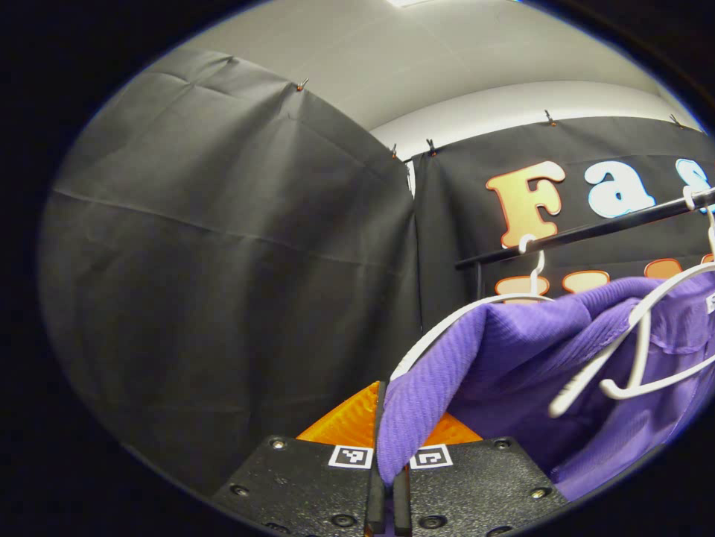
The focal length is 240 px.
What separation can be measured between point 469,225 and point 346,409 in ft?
2.475

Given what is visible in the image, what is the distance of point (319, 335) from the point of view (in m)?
0.519

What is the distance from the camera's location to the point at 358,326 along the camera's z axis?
0.606 m

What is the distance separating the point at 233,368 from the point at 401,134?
2.150 meters

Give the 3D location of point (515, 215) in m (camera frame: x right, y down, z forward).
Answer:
(0.472, -0.189, 0.588)

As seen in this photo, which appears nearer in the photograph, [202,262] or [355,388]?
[202,262]

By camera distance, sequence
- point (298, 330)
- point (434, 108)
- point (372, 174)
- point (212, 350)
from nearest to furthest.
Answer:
1. point (212, 350)
2. point (298, 330)
3. point (372, 174)
4. point (434, 108)

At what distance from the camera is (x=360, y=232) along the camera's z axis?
0.677m

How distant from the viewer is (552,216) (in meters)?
0.501

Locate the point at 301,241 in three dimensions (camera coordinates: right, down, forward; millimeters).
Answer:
(-130, -70, 533)

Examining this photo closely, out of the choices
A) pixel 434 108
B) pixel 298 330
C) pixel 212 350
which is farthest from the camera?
pixel 434 108

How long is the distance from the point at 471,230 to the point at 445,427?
742mm

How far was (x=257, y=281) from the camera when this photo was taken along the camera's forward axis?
0.439m

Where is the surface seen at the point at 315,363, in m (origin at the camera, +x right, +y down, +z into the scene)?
(-0.100, 0.238, 0.489)

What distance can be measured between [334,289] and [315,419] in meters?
0.362

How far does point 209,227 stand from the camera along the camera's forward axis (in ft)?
1.244

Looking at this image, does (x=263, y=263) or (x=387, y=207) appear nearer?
(x=263, y=263)

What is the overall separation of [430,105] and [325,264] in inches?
81.18

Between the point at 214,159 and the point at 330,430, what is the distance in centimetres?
53.7

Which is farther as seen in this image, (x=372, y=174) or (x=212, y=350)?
(x=372, y=174)

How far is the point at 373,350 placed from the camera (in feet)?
2.030

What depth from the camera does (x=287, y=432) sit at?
1.260 ft

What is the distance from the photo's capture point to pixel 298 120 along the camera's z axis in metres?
0.554
